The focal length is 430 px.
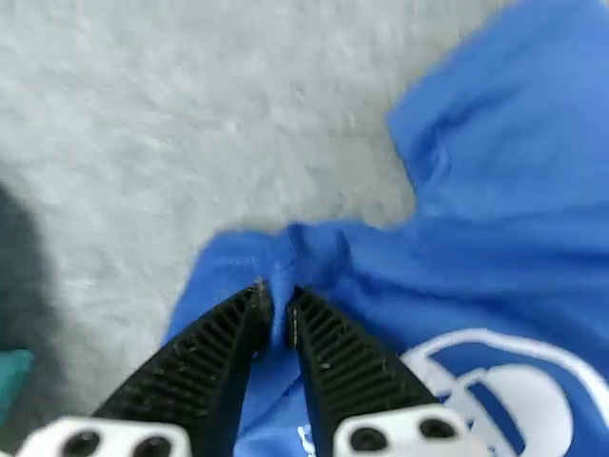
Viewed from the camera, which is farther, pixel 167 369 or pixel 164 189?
pixel 164 189

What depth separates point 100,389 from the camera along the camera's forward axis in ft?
0.621

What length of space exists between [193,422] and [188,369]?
0.57 inches

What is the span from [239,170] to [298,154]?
0.086 ft

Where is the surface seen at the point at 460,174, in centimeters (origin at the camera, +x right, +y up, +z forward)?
(6.2, 1.8, 16.1)

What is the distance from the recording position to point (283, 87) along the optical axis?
0.184 meters

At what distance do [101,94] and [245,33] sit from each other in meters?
0.067

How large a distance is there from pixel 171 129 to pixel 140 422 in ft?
0.440

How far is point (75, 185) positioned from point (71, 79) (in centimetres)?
4.5

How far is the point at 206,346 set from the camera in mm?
102

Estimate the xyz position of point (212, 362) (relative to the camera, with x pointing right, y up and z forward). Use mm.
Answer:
(-18, -31, 97)

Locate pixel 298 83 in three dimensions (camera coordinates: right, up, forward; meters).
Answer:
(0.002, 0.059, 0.184)

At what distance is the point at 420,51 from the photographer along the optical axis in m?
0.182

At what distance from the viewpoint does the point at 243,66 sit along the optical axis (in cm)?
18.4

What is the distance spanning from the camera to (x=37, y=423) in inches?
7.48

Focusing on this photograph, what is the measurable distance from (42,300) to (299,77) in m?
0.146

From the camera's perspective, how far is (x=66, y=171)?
187mm

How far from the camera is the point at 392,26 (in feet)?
0.595

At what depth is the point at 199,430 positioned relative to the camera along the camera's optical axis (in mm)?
78

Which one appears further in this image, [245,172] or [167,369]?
[245,172]

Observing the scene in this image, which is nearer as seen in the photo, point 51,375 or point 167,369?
point 167,369
